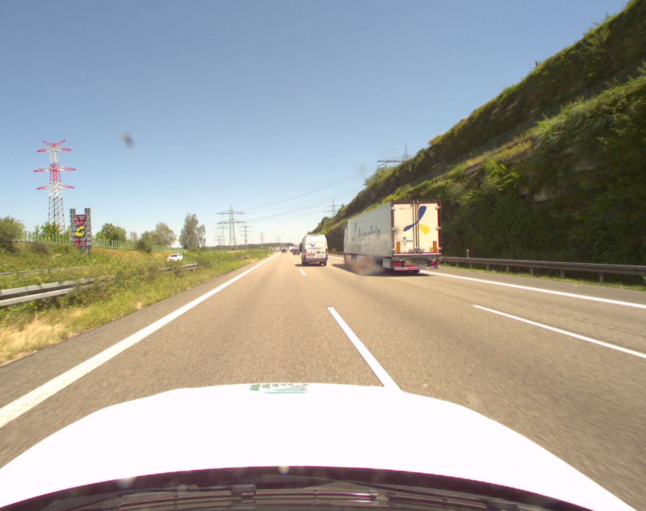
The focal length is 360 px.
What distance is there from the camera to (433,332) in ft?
22.3

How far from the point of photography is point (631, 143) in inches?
719

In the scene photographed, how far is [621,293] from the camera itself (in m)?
12.5

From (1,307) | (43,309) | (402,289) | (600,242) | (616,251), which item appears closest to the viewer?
(1,307)

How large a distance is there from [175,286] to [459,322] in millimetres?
10095

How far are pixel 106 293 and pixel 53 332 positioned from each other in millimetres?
4106

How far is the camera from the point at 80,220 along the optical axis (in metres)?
46.3

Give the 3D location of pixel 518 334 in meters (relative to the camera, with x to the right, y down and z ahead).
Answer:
(3.26, 1.31, 6.75)

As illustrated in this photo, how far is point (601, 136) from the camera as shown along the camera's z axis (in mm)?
20054

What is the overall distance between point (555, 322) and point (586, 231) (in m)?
13.7

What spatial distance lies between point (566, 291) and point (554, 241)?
34.8ft

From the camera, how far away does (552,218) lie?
22.7m

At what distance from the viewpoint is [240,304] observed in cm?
993

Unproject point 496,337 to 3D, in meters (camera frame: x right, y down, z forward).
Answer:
(2.80, 1.32, 6.48)

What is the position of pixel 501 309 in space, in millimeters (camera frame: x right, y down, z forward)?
(4109, 1253, 9242)

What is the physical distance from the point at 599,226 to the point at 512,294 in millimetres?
9880

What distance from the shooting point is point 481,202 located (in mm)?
29840

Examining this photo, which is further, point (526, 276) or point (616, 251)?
point (526, 276)

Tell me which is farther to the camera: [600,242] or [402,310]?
[600,242]

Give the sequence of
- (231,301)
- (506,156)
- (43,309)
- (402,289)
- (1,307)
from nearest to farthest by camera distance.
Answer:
(1,307) → (43,309) → (231,301) → (402,289) → (506,156)

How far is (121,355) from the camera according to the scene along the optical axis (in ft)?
16.3

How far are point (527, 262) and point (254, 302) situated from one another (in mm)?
15369

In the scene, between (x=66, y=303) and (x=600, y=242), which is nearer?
(x=66, y=303)
